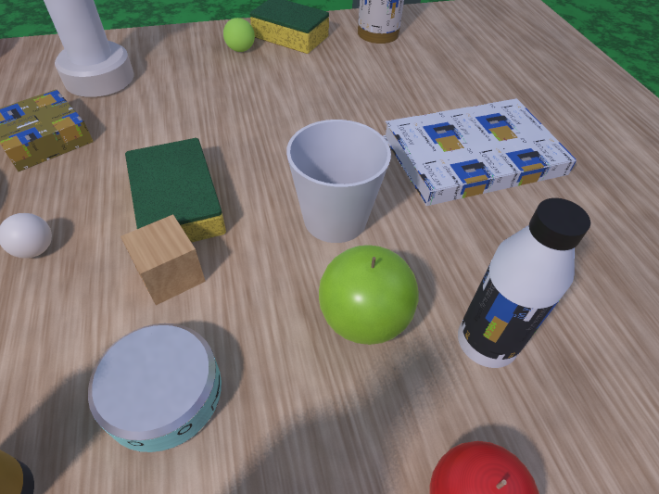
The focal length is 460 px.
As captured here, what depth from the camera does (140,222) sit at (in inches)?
16.09

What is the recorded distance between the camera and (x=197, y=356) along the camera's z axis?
32.8 cm

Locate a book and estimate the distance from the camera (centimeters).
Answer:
[475, 150], 50.4 centimeters

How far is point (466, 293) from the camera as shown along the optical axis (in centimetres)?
41.0

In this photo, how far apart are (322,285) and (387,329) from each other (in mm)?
59

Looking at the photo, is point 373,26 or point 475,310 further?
point 373,26

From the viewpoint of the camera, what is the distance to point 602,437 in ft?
1.09

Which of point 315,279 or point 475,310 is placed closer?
point 475,310

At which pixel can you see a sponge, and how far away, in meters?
(290, 24), 0.644 meters

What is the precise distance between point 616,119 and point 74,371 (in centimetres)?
65.6

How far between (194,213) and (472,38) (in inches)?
20.89

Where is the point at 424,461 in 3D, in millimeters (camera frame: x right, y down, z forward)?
(66, 149, 320)

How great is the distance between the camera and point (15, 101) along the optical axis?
0.57m

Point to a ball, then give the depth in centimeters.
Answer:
[24, 235], 39.6 centimeters

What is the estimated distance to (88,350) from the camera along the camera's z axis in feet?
1.20

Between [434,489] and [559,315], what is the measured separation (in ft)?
0.66

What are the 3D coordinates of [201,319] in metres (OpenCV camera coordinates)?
(-0.107, 0.060, 0.387)

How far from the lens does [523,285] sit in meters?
0.29

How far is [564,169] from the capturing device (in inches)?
19.88
